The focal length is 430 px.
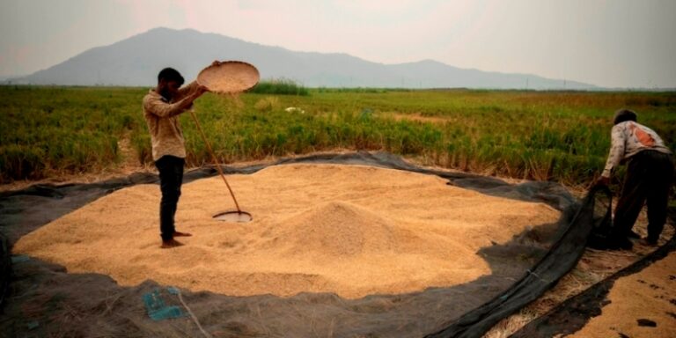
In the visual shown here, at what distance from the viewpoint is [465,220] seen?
3992mm

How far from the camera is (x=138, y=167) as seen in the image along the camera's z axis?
5988 mm

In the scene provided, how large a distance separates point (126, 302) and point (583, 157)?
532cm

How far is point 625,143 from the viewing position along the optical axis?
11.8 feet

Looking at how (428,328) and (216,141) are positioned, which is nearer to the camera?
(428,328)

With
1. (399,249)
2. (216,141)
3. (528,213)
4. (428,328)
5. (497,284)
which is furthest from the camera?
(216,141)

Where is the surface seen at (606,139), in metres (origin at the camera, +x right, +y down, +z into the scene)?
(4.33, -0.48, 6.89)

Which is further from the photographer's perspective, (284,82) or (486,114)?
(284,82)

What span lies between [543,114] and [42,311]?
13.6 m

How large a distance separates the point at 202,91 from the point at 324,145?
426 centimetres

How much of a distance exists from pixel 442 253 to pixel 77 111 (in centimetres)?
1256

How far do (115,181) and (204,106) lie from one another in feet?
31.4

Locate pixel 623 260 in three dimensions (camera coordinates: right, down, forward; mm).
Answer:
(2239, 714, 3350)

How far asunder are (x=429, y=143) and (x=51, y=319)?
5575mm

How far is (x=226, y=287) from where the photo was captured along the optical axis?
8.78 feet

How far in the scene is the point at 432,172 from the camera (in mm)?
5629

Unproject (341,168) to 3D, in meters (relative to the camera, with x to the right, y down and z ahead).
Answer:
(0.04, -0.01, 5.77)

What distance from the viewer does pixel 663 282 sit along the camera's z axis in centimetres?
290

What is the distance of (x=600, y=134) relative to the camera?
294 inches

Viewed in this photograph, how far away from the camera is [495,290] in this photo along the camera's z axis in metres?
2.63

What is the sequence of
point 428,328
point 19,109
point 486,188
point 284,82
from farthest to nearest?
point 284,82
point 19,109
point 486,188
point 428,328

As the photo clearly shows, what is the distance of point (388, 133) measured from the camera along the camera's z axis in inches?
291

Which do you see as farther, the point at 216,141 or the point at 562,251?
the point at 216,141
